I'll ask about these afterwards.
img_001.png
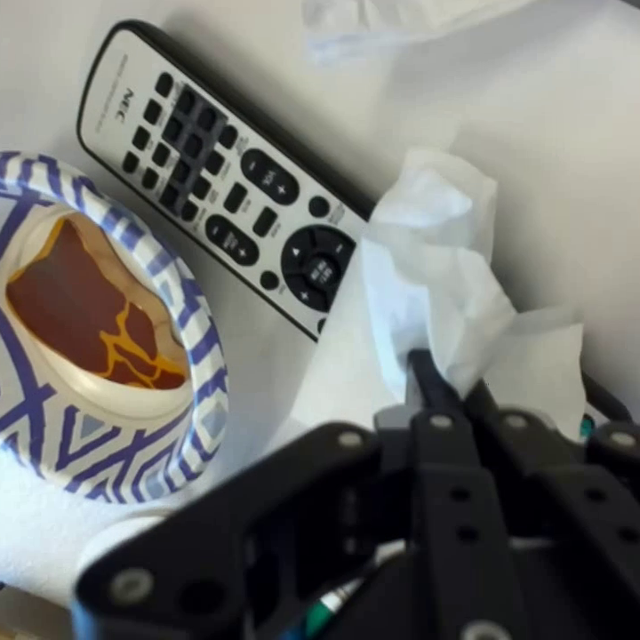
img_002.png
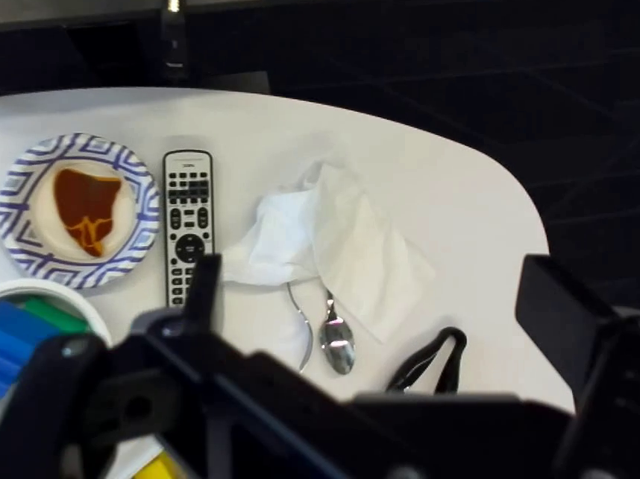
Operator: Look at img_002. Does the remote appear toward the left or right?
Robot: left
